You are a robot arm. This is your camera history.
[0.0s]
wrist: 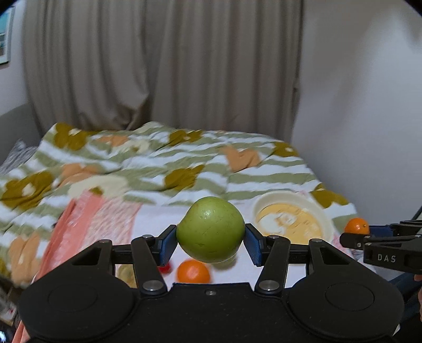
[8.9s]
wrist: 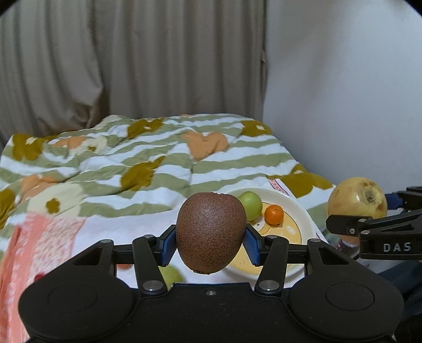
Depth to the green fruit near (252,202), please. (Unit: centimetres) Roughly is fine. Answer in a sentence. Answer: The range from the camera to the green fruit near (252,202) is 34 cm.
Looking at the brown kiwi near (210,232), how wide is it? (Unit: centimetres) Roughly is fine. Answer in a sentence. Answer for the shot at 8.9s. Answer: The real width of the brown kiwi near (210,232) is roughly 5 cm.
